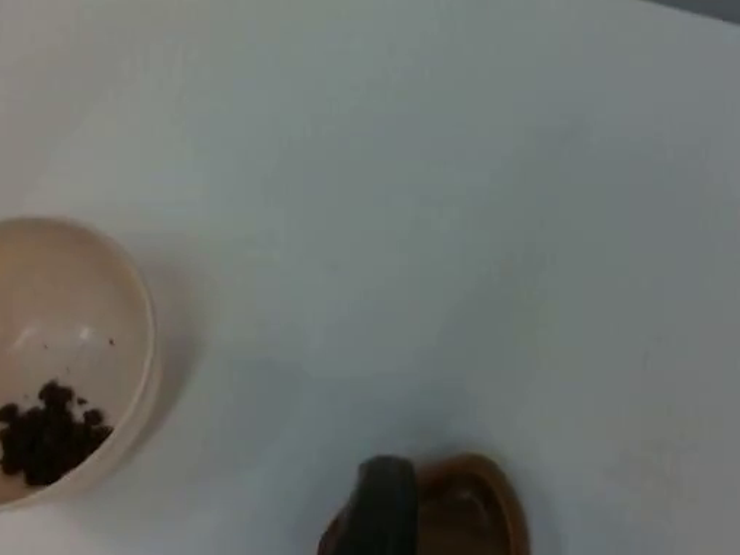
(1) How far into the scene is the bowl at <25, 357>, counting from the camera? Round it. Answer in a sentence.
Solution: The range from the camera to the bowl at <25, 357> is 19 inches.
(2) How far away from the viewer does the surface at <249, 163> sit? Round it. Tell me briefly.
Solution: The surface at <249, 163> is at a depth of 21 inches.
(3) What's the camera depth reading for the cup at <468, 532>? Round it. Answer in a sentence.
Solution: The distance between the camera and the cup at <468, 532> comes out to 16 inches.
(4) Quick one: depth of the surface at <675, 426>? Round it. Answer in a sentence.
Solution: The range from the camera to the surface at <675, 426> is 17 inches.
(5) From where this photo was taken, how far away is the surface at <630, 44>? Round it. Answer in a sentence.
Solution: Relative to the camera, the surface at <630, 44> sits at a depth of 21 inches.
